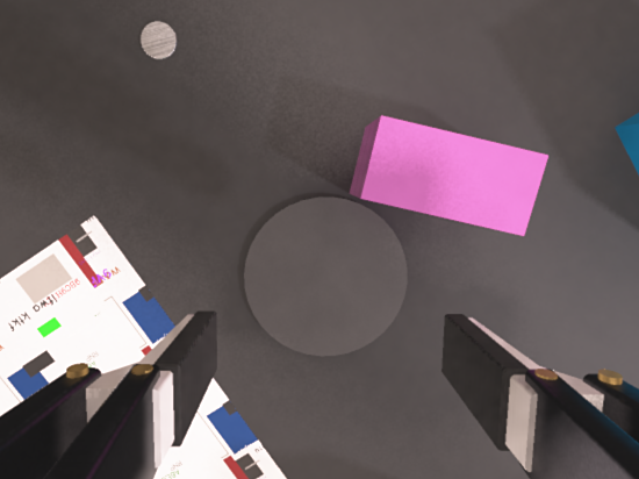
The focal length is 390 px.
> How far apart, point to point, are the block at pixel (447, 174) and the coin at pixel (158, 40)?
16.8 centimetres.
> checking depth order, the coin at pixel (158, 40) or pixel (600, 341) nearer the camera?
The coin at pixel (158, 40).
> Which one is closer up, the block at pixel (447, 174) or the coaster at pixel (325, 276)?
The block.
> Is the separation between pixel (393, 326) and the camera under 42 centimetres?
Yes.
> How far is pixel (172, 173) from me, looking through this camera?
22.2 centimetres.
